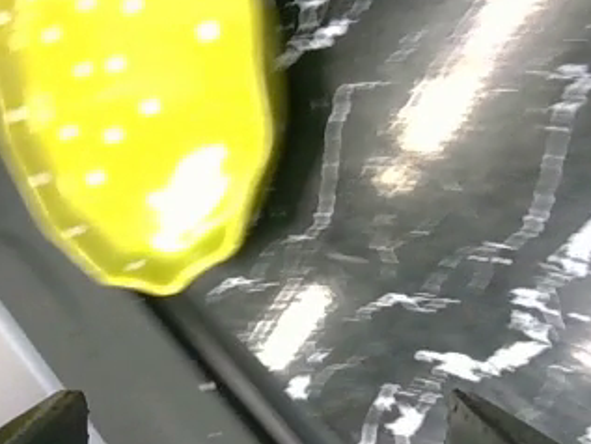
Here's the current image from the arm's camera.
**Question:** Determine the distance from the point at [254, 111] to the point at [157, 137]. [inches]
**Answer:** 3.0 inches

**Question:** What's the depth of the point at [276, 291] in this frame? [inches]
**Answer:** 12.9 inches

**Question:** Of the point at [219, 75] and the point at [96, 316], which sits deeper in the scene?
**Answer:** the point at [96, 316]

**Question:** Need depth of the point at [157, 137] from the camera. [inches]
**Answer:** 13.3 inches

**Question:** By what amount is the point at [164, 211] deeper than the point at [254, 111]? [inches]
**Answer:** 2.7 inches

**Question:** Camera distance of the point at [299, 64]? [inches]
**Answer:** 11.5 inches

